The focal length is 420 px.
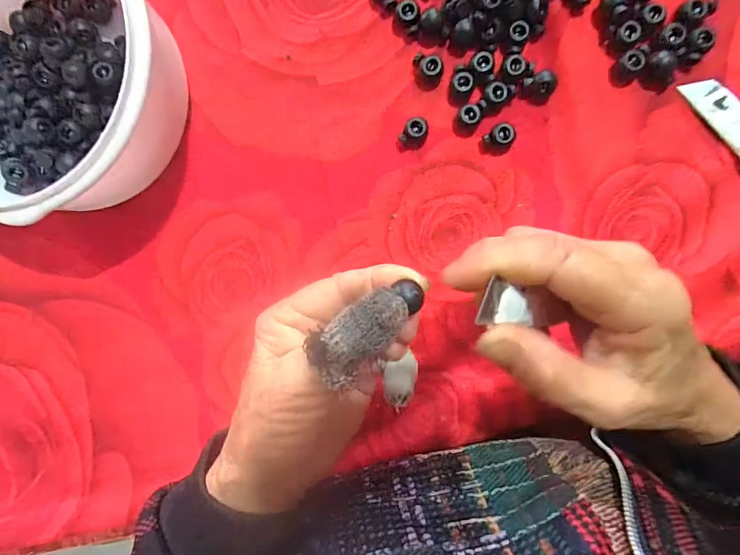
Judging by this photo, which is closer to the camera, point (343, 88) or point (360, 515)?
point (360, 515)

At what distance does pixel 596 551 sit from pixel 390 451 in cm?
13.1

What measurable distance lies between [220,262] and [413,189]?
13.8cm

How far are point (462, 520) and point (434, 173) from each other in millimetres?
199

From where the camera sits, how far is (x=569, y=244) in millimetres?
152

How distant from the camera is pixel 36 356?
29.6 centimetres

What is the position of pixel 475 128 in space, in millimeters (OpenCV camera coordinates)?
(67, -94, 268)

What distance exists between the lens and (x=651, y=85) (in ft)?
0.82

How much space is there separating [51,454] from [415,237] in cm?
29.1

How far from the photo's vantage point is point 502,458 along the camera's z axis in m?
0.24

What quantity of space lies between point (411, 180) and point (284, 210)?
0.09 m

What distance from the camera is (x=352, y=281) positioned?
0.20 meters

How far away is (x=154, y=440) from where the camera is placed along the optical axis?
0.951ft

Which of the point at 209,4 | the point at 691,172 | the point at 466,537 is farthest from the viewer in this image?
the point at 209,4

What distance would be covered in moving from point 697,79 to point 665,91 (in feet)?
0.07

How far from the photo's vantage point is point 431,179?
0.900 feet

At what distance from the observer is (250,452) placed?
7.28 inches

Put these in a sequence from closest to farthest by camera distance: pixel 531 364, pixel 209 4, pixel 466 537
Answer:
pixel 531 364, pixel 466 537, pixel 209 4

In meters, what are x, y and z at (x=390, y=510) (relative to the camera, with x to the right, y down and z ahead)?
(0.011, 0.120, 0.219)

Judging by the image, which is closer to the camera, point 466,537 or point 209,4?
point 466,537

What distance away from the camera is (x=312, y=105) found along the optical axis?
0.27 meters

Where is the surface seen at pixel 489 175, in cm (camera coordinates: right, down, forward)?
(7.7, -6.5, 27.0)

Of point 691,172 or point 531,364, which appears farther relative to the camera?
point 691,172
